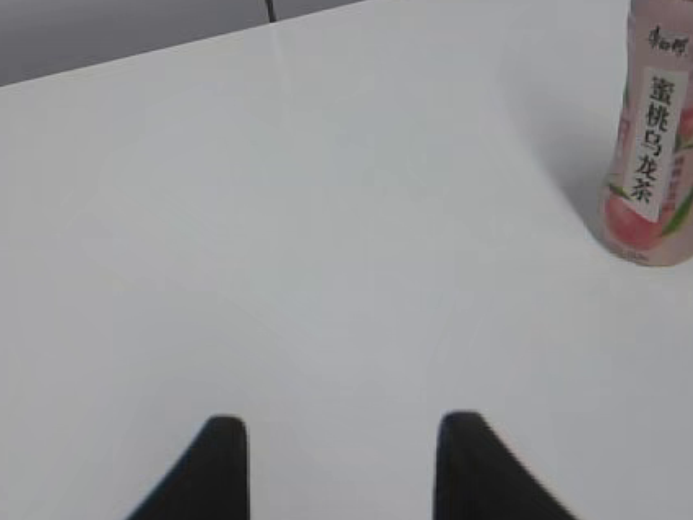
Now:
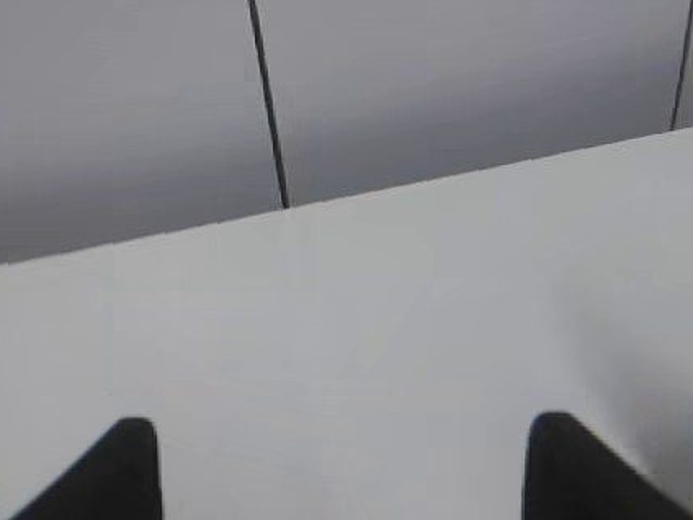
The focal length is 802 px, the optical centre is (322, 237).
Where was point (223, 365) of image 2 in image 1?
[222, 139]
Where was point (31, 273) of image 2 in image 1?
[54, 82]
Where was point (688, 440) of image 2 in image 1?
[595, 168]
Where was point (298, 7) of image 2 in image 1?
out of view
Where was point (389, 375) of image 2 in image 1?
[359, 139]
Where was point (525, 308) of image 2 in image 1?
[474, 84]
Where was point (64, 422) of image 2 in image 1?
[95, 185]
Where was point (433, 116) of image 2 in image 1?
out of view
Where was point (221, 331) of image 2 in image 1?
[219, 115]
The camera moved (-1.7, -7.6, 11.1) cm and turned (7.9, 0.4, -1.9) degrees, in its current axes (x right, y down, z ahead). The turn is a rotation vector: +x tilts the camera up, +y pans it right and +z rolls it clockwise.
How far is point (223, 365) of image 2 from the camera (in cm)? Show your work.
Match in image 1: (222, 139)
Lens distortion: small
Corrected for the turn = (222, 139) rotated by (-7.9, -0.4, 1.9) degrees = (219, 247)
Parallax in y = 247 - 365 = -118 px
Pixels from centre = 247 - 237 = 10 px
Depth = (focal length * move down - pixels from centre * move ahead) / parallax = (802 * (-7.6) - 10 * 11.1) / (-118) = (-6095.2 - 111) / (-118) = -6206.2 / (-118) = 52.6 cm
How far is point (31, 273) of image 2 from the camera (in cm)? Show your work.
Match in image 1: (54, 82)
Lens distortion: small
Corrected for the turn = (54, 82) rotated by (-7.9, -0.4, 1.9) degrees = (56, 185)
Parallax in y = 185 - 273 = -88 px
Pixels from centre = 185 - 237 = -52 px
Depth = (focal length * move down - pixels from centre * move ahead) / parallax = (802 * (-7.6) - (-52) * 11.1) / (-88) = (-6095.2 - (-577.2)) / (-88) = -5518 / (-88) = 62.7 cm
